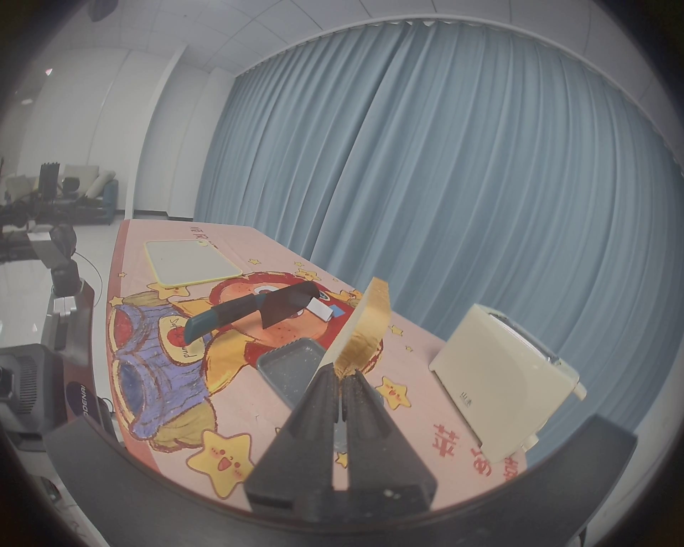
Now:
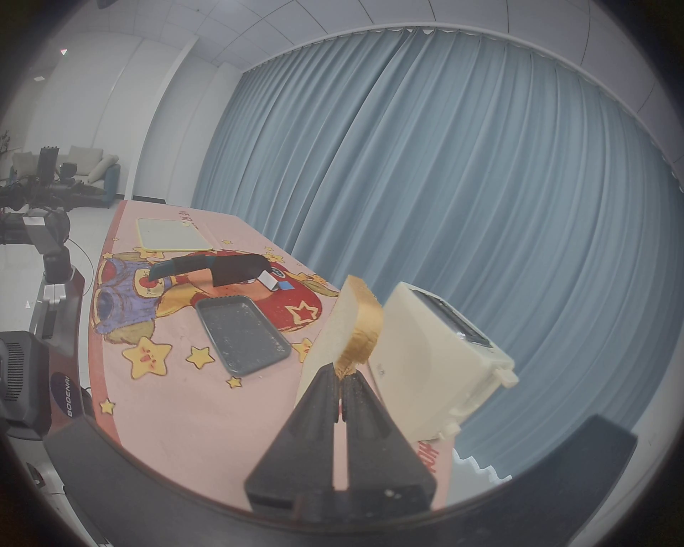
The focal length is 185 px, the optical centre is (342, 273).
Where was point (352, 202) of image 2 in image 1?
[371, 204]
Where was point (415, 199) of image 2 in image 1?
[440, 199]
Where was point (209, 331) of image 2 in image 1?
[286, 397]
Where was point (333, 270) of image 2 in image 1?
[355, 276]
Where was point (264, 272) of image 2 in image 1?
[313, 300]
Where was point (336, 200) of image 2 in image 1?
[353, 203]
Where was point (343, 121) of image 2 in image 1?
[354, 120]
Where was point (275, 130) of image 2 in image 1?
[278, 133]
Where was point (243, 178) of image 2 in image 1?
[247, 185]
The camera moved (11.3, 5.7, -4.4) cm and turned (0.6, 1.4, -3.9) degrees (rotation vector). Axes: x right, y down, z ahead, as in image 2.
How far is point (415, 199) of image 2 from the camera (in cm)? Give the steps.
Same point in image 1: (440, 199)
Lens distortion: too large to triangulate
Depth ≈ 88.3 cm
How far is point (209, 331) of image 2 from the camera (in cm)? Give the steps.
Same point in image 1: (286, 397)
Lens distortion: too large to triangulate
Depth ≈ 22.5 cm
